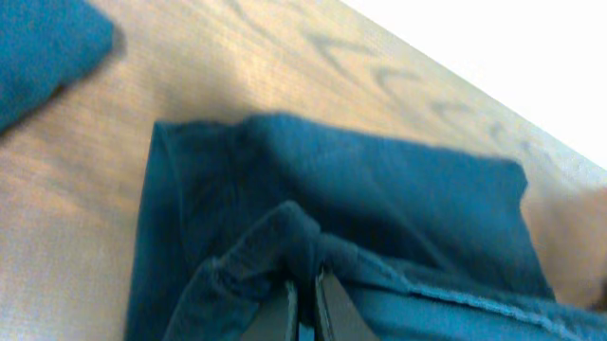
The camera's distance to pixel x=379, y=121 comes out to 36.3 cm.
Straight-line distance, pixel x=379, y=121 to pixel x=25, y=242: 32.7 cm.
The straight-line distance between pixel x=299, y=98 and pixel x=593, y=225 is 63.0 cm.
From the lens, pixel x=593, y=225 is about 57.2 cm away.
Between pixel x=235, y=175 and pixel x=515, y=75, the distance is 48.2 cm.
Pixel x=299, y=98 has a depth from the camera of 31.3 cm.
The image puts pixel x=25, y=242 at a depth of 17.3 cm.
